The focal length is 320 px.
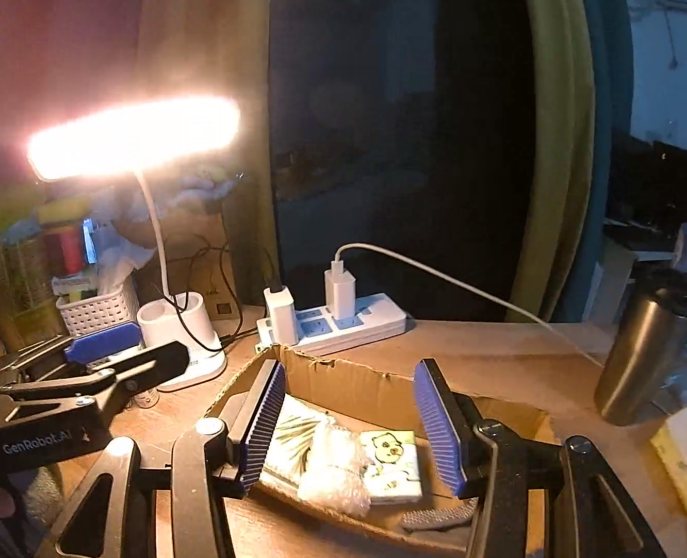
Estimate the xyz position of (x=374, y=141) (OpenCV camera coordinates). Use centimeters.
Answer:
(6.8, -30.3, 65.4)

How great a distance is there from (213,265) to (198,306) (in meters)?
0.066

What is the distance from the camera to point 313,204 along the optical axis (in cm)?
65.7

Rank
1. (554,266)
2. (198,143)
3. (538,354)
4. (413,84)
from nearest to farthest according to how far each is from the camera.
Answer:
(198,143)
(538,354)
(413,84)
(554,266)

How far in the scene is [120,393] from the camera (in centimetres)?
10.4

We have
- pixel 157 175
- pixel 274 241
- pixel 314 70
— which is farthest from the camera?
pixel 314 70

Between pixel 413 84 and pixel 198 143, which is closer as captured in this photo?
pixel 198 143

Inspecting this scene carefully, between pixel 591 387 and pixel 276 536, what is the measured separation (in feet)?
1.223

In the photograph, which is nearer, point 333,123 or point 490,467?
point 490,467

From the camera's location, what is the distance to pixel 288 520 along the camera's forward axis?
7.66 inches

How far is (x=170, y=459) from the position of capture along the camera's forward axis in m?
0.063

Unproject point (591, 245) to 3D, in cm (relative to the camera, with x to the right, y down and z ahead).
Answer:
(74.3, -10.3, 73.7)

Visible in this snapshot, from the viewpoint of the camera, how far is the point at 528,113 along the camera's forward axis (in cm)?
65.7

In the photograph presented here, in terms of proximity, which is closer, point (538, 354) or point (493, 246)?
point (538, 354)

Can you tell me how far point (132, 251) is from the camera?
0.329 metres

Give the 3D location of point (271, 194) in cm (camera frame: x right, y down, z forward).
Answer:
(-11.2, -13.0, 46.8)

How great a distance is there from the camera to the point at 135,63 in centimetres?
37.1

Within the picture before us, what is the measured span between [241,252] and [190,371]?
0.654 ft

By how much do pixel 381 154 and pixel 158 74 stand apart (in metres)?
0.489

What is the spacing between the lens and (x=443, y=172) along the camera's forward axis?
28.07 inches

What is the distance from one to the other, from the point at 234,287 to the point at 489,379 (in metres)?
0.357

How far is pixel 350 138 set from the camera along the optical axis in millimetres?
637

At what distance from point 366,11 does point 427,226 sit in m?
0.552
